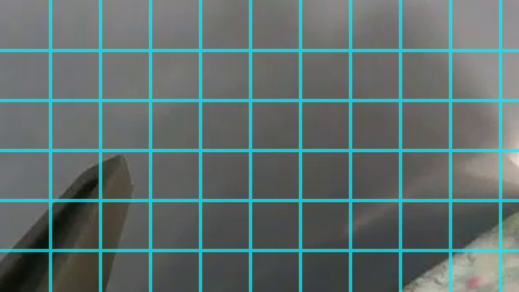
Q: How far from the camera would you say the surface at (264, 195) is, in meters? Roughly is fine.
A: 0.16
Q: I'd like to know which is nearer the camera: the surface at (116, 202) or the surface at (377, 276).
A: surface at (116, 202)
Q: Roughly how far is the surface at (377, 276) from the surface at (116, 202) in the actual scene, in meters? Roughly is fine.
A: 0.08
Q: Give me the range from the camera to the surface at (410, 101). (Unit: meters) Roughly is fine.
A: 0.17
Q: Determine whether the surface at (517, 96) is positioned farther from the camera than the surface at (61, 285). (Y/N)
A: Y.
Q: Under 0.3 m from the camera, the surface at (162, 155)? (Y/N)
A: Y.
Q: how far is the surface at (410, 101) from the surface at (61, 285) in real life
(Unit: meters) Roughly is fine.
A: 0.12
